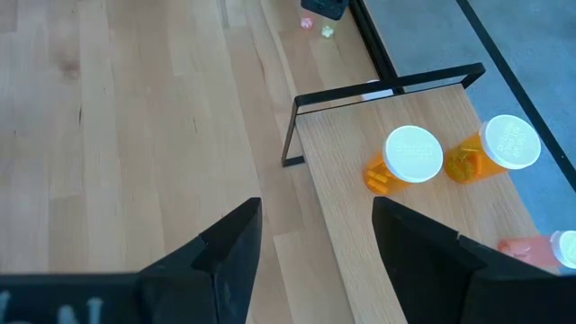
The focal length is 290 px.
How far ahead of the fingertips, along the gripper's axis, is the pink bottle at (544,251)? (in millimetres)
92 millimetres
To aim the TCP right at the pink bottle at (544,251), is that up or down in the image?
down
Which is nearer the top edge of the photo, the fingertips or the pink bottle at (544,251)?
the fingertips
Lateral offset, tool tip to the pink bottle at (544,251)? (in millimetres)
194 millimetres right
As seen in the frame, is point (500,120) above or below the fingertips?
above
